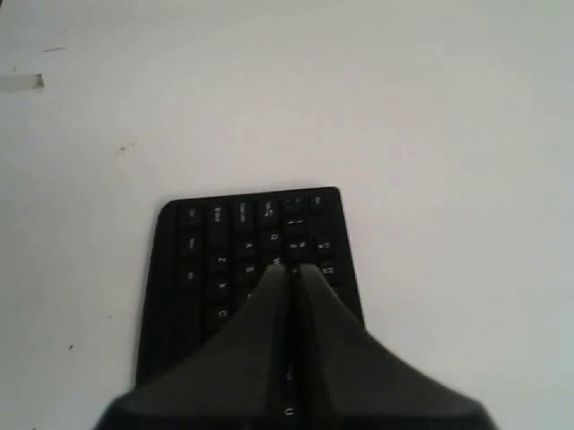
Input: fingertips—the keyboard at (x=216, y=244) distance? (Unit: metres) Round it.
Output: roughly 0.20 m
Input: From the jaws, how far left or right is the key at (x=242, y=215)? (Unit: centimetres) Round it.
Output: left by 3 cm
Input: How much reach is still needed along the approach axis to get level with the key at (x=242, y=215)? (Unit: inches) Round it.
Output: roughly 8 in
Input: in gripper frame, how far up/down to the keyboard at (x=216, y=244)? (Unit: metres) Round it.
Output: down by 0.07 m
